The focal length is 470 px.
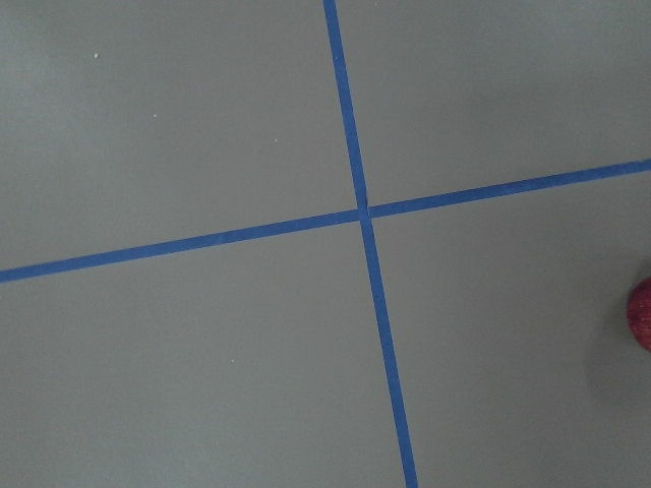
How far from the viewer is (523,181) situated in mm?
397

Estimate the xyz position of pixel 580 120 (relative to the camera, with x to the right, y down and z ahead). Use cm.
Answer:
(21.4, -10.6, 39.6)

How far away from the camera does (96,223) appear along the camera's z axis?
0.40 meters

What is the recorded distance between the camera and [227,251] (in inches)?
15.82

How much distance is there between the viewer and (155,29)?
40.2 centimetres

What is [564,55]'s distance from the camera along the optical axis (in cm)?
39.6

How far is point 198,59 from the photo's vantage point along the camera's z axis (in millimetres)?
402

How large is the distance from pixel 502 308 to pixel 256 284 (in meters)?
0.21

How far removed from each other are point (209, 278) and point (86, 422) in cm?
16.3

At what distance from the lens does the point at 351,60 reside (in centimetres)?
40.0

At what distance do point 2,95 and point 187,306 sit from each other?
0.24 meters

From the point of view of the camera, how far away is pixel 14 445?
405mm

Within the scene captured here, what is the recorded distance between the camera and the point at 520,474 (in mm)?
396

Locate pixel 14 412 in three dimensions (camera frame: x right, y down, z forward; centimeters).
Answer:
(-26.8, 14.4, 40.5)

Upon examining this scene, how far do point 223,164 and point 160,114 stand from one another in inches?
2.71

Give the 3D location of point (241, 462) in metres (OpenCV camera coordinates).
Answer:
(-0.071, 0.184, 0.401)

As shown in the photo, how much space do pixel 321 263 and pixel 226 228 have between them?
8.7 cm

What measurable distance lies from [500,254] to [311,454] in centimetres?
23.3
